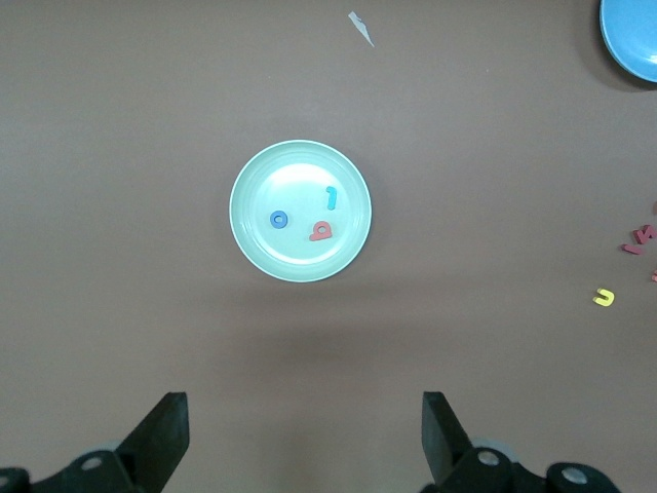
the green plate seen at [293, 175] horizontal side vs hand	left
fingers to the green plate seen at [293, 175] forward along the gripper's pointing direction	0.416 meters
